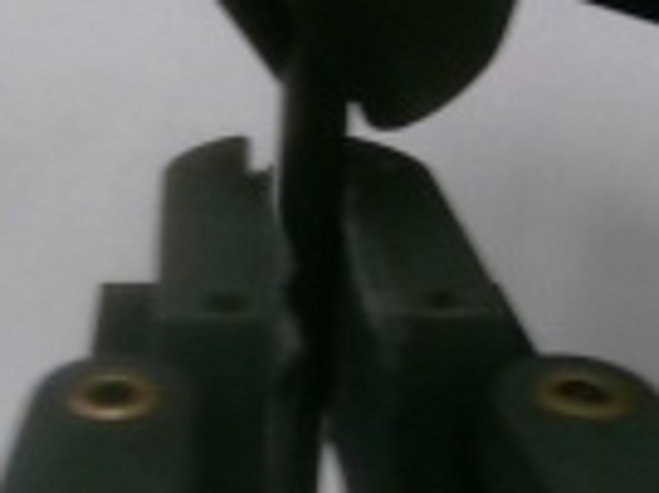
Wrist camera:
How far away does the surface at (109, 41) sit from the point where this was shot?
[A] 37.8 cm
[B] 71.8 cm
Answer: A
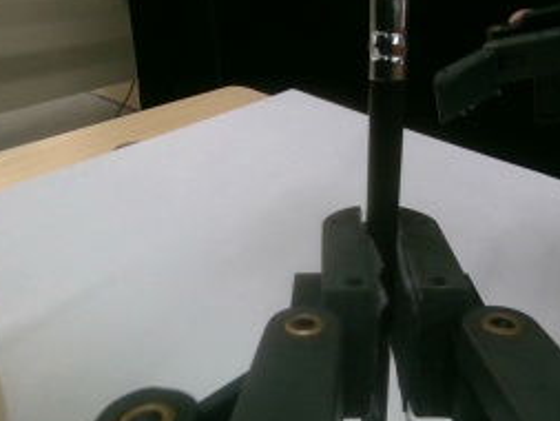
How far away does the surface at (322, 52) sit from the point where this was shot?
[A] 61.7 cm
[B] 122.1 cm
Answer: B
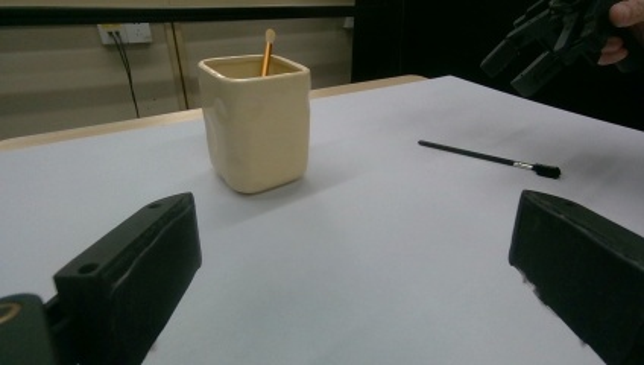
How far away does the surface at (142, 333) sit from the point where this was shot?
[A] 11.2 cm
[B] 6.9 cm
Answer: B
